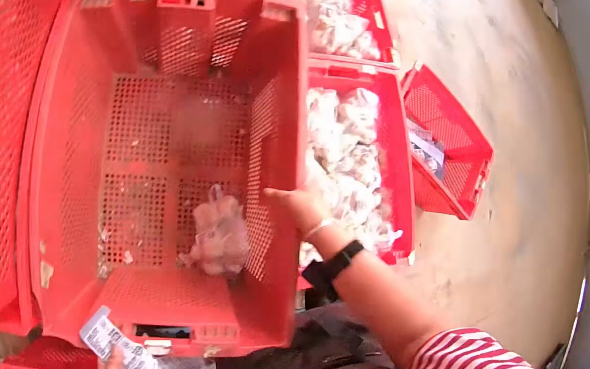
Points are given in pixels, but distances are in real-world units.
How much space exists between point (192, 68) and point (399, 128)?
63.7 cm

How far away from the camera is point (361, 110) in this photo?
0.87 metres

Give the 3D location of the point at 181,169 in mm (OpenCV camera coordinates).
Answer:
(-272, -38, 694)

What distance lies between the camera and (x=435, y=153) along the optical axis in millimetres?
1390

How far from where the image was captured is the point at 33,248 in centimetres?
30.6

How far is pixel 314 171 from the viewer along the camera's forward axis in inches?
33.42

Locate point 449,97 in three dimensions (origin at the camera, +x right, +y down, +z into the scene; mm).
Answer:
(714, -394, 1214)

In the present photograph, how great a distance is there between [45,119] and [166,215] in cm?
39.8

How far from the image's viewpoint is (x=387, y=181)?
98.5cm

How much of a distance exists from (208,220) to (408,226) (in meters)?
0.61

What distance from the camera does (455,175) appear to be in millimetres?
1372

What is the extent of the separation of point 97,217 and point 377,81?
2.877 feet

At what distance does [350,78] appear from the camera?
0.87 m

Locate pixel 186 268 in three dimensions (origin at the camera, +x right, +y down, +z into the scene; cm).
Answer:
(-25.4, 19.9, 66.5)

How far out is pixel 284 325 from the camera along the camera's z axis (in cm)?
44.4

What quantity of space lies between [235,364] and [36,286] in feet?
1.46

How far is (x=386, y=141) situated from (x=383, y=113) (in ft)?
0.30

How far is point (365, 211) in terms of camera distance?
2.968 ft
